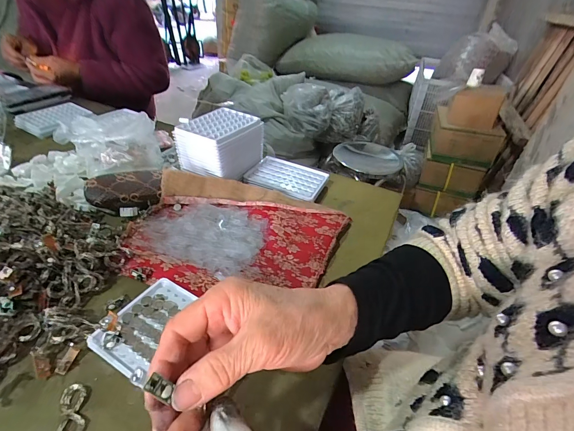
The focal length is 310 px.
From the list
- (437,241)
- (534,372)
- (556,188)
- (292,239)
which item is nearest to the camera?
(534,372)

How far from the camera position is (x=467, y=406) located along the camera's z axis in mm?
201

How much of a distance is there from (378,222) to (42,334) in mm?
449

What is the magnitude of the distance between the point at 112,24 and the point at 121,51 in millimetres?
72

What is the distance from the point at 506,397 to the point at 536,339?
0.128ft

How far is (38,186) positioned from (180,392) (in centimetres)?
48.8

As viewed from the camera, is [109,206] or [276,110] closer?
[109,206]

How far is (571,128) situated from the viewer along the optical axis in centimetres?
104.3

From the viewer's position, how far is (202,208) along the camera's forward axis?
465 millimetres

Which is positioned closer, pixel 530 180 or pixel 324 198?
pixel 530 180

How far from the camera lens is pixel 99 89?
1.017 m

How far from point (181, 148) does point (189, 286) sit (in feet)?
0.824

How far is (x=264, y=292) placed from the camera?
0.679 ft

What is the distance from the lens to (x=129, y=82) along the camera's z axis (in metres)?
1.006

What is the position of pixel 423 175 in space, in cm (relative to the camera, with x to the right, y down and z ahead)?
(74.0, -21.4, 165.9)

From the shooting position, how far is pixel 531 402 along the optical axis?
5.72 inches

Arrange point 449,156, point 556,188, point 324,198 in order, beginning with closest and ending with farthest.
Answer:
point 556,188 → point 324,198 → point 449,156

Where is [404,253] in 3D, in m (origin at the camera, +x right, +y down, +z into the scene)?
(0.121, 0.039, 0.315)

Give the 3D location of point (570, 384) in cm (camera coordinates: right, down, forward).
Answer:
(12.7, 7.6, 13.8)

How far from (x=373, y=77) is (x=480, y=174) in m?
1.441

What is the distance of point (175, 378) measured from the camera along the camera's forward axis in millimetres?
188

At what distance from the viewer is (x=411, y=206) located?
1653 millimetres

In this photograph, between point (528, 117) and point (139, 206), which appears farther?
point (528, 117)
